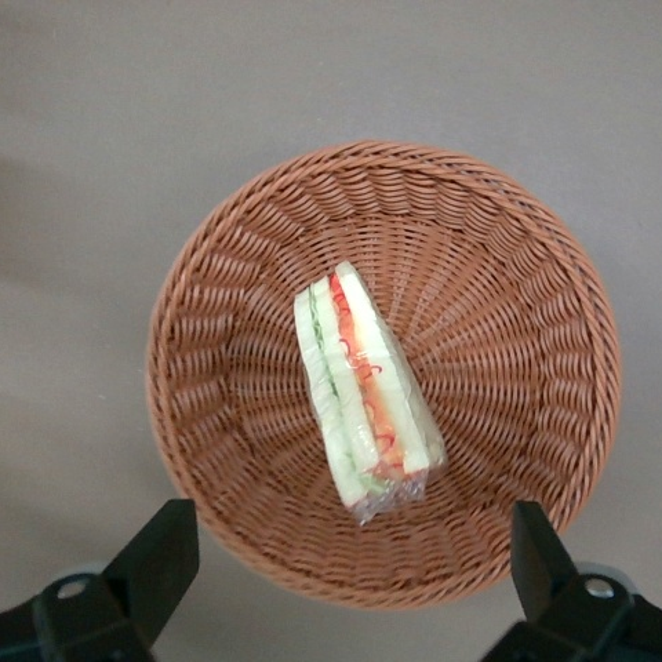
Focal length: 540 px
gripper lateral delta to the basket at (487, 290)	7 centimeters to the right
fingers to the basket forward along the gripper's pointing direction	21 centimeters
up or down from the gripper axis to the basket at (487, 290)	up
